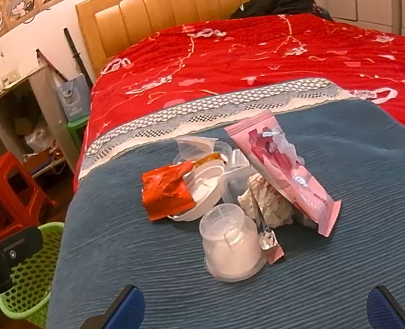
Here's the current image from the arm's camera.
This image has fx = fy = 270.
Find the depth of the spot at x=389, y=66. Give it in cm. The spot at x=389, y=66 sits about 70.1cm away.
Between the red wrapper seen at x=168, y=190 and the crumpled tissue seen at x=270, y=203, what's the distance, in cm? It's about 13.5cm.
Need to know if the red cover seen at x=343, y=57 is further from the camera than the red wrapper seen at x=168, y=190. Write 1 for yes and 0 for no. 1
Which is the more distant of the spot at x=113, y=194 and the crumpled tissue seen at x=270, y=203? The spot at x=113, y=194 sits farther back.
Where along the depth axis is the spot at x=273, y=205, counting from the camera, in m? Somewhere near 0.250m.
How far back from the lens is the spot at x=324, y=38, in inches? About 47.2in from the camera.
